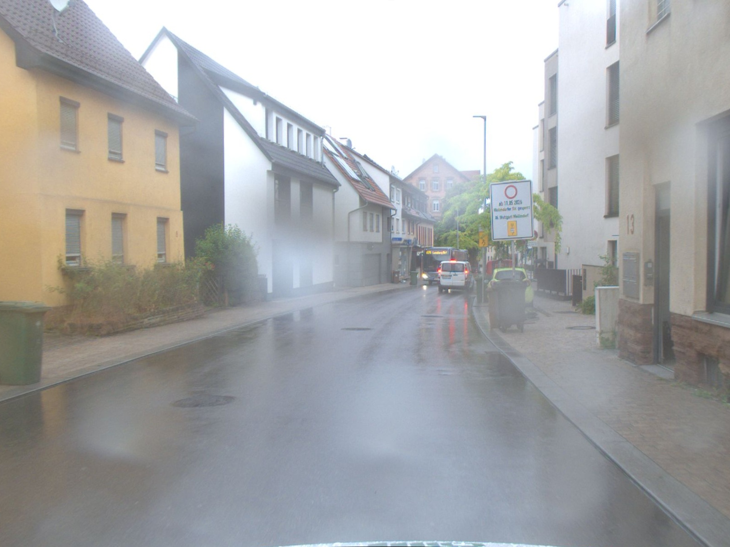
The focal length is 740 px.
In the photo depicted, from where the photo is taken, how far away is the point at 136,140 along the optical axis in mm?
20461

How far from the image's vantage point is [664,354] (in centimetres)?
1101

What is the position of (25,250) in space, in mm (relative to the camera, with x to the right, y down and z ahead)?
(-7343, -465, 16163)

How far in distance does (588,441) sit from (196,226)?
2723 cm

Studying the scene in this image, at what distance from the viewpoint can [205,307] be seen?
907 inches

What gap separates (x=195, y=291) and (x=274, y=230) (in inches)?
414

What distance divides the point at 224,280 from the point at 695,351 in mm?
20477

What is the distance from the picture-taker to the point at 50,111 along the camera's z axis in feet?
54.0

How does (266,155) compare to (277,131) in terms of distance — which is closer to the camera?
(266,155)

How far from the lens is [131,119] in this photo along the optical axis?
20.1m

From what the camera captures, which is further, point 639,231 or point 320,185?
point 320,185

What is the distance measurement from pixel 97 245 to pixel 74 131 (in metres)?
2.65

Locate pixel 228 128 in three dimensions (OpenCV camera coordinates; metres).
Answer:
(-5.83, -5.95, 31.75)

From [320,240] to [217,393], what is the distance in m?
31.0

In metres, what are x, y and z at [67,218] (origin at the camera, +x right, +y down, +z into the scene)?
(-6.80, -1.21, 17.07)

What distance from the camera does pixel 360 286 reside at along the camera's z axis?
49.3 metres

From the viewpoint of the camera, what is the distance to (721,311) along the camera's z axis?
8.93 meters

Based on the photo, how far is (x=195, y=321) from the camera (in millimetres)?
21771

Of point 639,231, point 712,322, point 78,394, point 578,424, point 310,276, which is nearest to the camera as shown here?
point 578,424

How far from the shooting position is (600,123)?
30914 mm

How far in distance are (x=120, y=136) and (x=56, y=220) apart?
3915mm

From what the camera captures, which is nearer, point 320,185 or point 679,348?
point 679,348

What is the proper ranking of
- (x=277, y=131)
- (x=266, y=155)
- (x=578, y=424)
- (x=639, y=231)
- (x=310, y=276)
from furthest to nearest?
(x=310, y=276)
(x=277, y=131)
(x=266, y=155)
(x=639, y=231)
(x=578, y=424)
